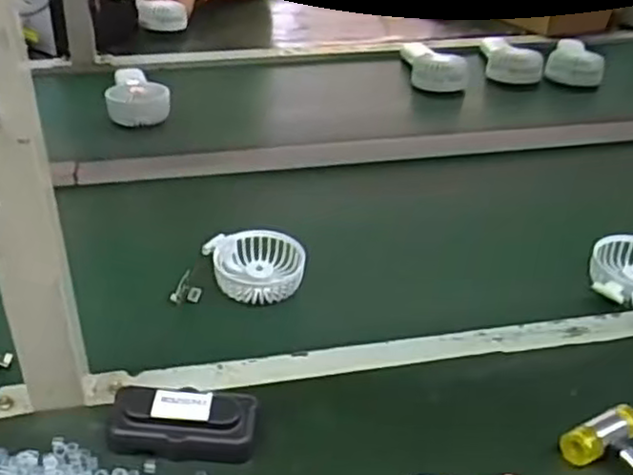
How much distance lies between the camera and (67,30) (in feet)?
3.670

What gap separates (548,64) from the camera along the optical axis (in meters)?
1.182

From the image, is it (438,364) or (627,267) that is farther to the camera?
(627,267)

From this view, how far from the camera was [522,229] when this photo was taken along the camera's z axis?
3.116 ft

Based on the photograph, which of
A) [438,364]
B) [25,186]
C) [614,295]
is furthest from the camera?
[614,295]

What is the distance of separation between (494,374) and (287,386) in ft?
0.560

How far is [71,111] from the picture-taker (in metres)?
1.106

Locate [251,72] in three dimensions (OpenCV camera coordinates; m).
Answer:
(-0.113, -0.286, 1.214)

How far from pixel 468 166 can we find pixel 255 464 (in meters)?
0.603

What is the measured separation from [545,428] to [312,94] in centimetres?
72.6

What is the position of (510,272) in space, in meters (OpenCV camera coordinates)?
(0.249, 0.045, 0.922)

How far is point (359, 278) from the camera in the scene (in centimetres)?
82.0

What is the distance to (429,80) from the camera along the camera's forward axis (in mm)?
1141

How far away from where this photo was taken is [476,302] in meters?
0.826

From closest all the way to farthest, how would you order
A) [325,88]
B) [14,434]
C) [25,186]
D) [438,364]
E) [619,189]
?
[25,186]
[14,434]
[438,364]
[619,189]
[325,88]

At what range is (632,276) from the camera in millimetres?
730

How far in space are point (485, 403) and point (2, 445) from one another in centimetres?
36.3

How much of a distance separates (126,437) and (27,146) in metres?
0.214

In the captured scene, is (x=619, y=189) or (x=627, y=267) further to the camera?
(x=619, y=189)

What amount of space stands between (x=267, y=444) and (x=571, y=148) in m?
0.655

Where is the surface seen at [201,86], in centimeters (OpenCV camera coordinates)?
(-19.6, -25.8, 119.2)

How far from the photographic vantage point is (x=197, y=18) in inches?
54.39

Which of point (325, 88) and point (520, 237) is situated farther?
point (325, 88)
